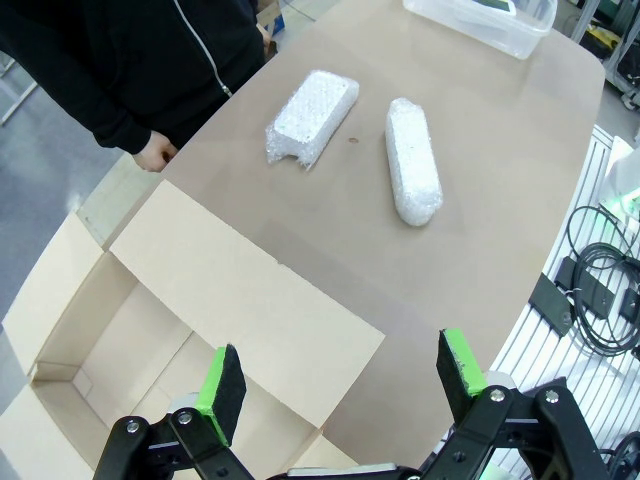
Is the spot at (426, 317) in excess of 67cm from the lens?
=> Nope.
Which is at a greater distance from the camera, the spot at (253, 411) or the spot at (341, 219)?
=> The spot at (341, 219).
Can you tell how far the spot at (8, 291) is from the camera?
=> 150cm.
